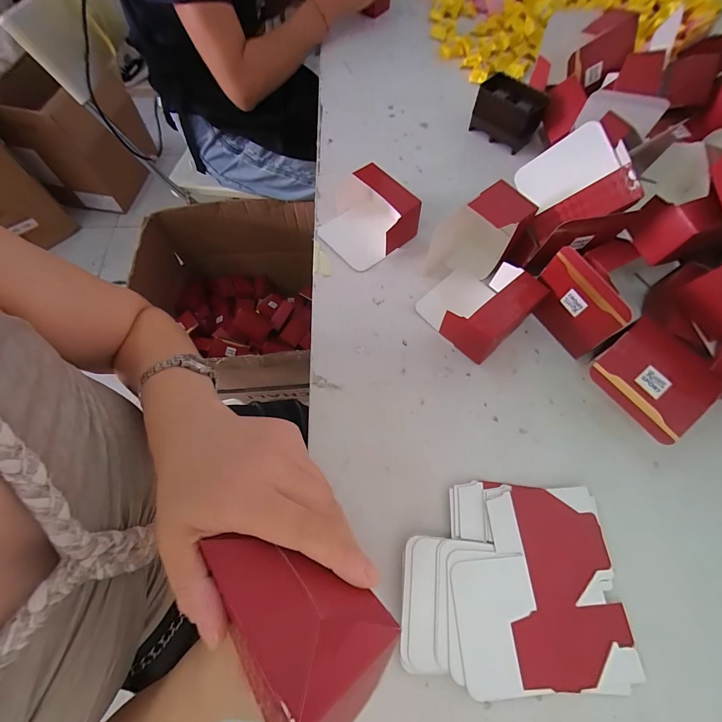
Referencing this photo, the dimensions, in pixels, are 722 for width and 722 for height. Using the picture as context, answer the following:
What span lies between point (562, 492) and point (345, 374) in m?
0.247

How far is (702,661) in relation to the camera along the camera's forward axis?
27.5cm

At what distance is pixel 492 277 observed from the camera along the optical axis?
41.6cm

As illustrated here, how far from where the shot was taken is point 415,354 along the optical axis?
389 mm

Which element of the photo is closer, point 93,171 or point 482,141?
point 482,141

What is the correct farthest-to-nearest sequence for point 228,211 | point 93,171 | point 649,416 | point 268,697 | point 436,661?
point 93,171 > point 228,211 > point 649,416 > point 436,661 > point 268,697

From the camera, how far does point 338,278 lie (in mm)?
432

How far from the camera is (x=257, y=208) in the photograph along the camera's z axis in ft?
3.020

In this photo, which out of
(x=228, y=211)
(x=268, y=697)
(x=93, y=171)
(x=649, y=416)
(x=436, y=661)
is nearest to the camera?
(x=268, y=697)

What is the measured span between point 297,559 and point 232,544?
0.118 ft

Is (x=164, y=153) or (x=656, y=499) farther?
(x=164, y=153)

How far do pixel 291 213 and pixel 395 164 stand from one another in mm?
502

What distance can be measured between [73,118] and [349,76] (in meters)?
1.104

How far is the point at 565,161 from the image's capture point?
15.46 inches

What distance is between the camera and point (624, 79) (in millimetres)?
451

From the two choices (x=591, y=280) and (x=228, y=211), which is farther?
(x=228, y=211)

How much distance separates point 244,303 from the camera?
3.547 feet

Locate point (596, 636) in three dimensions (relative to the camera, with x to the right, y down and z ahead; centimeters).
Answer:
(19.6, 22.9, 28.0)

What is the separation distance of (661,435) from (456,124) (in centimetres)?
52.0

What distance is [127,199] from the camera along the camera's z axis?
140.9 centimetres

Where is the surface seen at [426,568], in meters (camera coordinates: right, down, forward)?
(0.057, 0.181, 0.294)

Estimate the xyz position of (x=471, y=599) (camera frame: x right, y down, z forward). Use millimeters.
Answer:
(94, 203, 286)

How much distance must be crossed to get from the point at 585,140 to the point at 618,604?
0.463m
